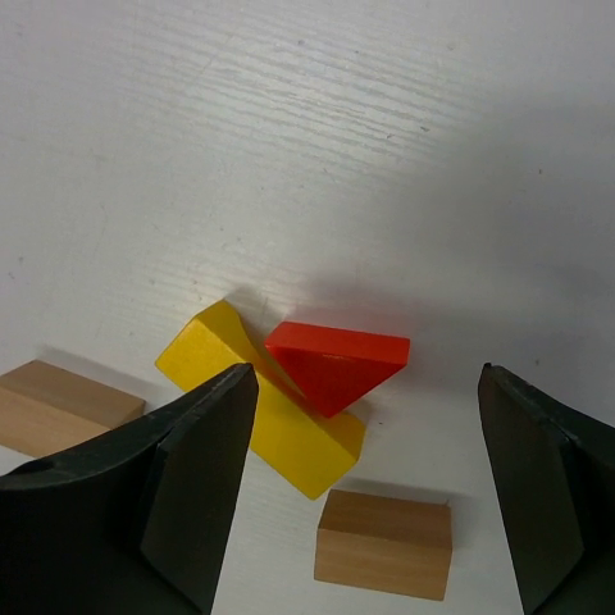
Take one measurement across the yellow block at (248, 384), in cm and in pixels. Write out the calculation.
Physical span ≈ 7.4 cm
Edges: (184, 327), (345, 472)
Span in pixels = sqrt((345 - 184)^2 + (472 - 327)^2) = 217 px
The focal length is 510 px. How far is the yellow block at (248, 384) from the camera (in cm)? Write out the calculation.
Depth = focal length * physical span / span in pixels = 510 * 7.4 / 217 = 17.4 cm
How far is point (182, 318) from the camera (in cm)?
19.3
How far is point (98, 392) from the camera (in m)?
0.199
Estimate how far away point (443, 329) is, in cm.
18.3
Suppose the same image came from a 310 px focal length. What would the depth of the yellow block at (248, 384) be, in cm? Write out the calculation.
Depth = focal length * physical span / span in pixels = 310 * 7.4 / 217 = 10.6 cm
